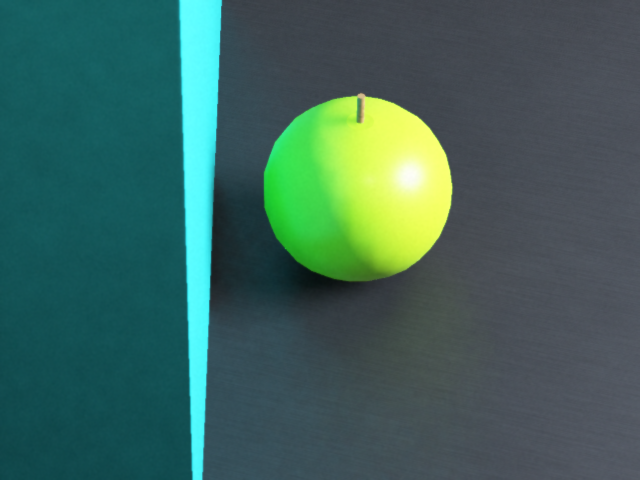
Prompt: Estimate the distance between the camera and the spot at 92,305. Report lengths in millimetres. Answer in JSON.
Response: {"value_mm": 529}

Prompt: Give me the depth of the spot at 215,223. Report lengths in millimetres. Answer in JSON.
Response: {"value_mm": 733}

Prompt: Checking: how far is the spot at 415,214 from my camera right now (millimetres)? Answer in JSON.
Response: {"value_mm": 681}

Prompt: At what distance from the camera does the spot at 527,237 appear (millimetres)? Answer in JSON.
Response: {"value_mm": 731}

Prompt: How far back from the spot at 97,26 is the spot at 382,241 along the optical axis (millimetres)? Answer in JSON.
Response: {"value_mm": 207}

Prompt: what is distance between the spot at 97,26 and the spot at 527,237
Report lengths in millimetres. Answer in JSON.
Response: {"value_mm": 288}

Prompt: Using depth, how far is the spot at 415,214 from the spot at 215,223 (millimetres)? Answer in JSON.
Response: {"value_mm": 84}

